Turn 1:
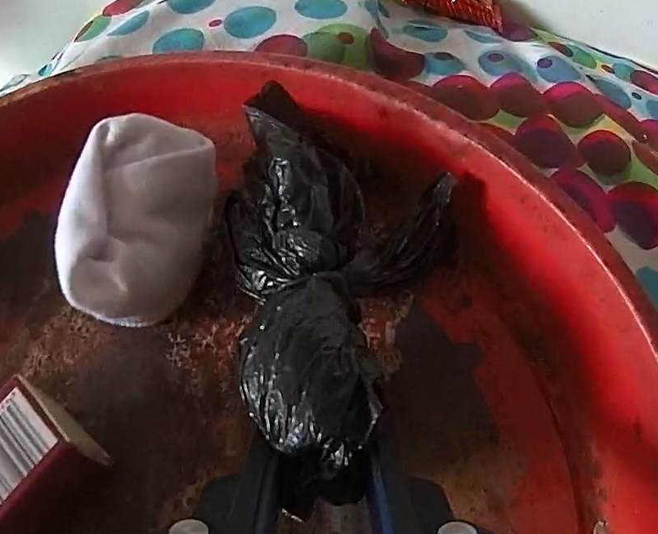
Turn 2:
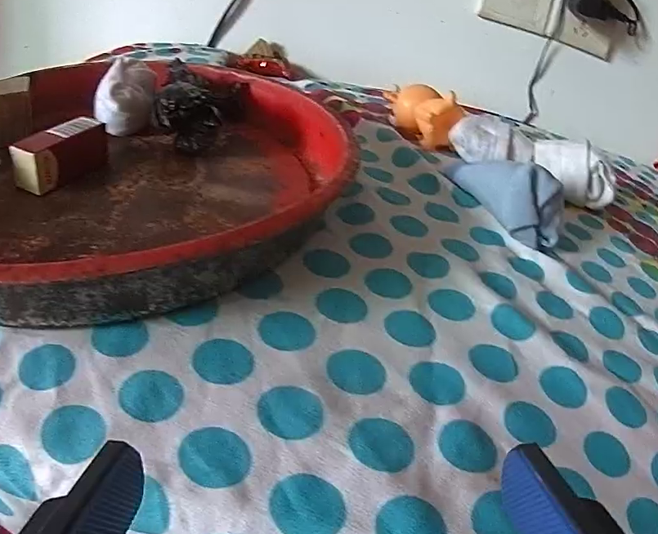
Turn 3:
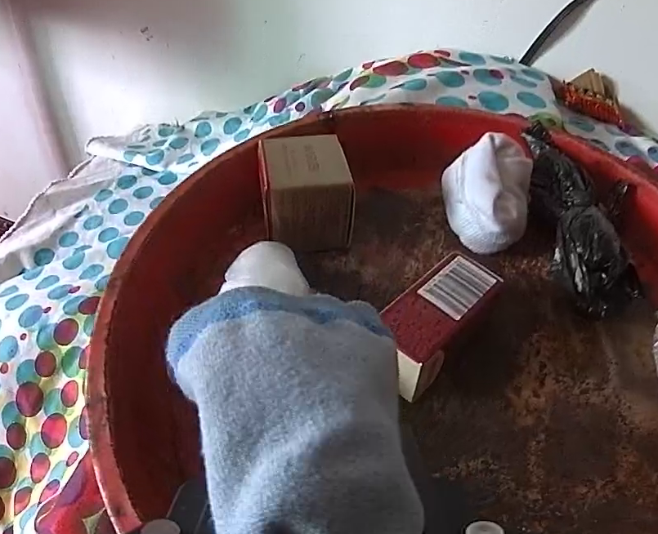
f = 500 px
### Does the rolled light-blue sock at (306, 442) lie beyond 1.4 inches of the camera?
yep

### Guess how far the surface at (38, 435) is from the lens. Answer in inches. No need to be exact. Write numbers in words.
twelve inches

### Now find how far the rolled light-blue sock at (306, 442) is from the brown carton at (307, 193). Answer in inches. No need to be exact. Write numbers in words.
seven inches

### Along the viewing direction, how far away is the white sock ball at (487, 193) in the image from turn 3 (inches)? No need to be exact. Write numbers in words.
nine inches

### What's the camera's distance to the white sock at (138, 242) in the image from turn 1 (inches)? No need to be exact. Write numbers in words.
five inches

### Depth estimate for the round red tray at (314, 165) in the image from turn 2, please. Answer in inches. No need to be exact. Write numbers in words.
fourteen inches

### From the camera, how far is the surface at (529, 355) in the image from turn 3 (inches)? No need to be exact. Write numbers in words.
nine inches

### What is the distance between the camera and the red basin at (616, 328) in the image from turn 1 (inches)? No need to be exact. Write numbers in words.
five inches

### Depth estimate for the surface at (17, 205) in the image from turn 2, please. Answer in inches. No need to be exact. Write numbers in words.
ten inches

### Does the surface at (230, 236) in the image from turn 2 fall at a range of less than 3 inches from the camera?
nope

